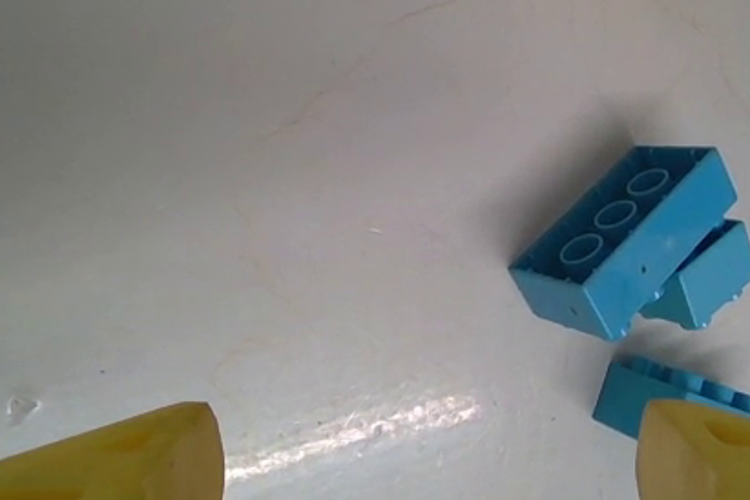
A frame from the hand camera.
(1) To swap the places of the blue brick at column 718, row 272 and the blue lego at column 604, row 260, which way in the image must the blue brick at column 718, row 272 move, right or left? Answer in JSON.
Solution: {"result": "left"}
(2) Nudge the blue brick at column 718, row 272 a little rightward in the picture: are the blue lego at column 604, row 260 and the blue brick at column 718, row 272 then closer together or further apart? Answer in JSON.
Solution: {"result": "further apart"}
